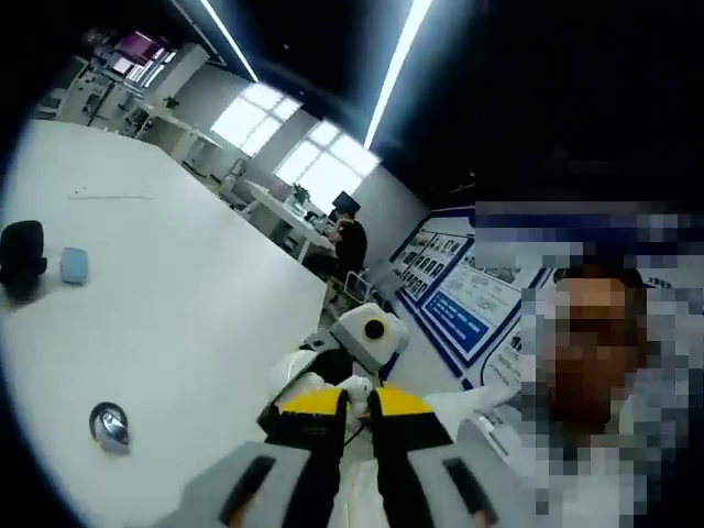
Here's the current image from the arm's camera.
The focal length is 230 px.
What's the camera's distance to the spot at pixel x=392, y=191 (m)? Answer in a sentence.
The camera's distance to the spot at pixel x=392, y=191 comes out to 4.69 metres.
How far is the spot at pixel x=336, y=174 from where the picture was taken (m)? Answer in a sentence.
The camera's distance to the spot at pixel x=336, y=174 comes out to 4.49 metres.
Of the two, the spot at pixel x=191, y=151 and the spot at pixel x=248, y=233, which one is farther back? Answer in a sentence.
Comparing how far the spot at pixel x=191, y=151 and the spot at pixel x=248, y=233 are from the camera, the farther is the spot at pixel x=191, y=151.
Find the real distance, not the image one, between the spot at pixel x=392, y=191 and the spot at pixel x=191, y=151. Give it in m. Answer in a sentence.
The spot at pixel x=392, y=191 and the spot at pixel x=191, y=151 are 4.41 metres apart.
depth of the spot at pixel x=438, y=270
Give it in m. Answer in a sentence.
Along the camera's viewing axis, the spot at pixel x=438, y=270 is 2.79 metres out.
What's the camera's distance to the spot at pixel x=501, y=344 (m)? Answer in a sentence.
The spot at pixel x=501, y=344 lies at roughly 1.32 metres from the camera.
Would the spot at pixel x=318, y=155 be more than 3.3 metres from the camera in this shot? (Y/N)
Y.
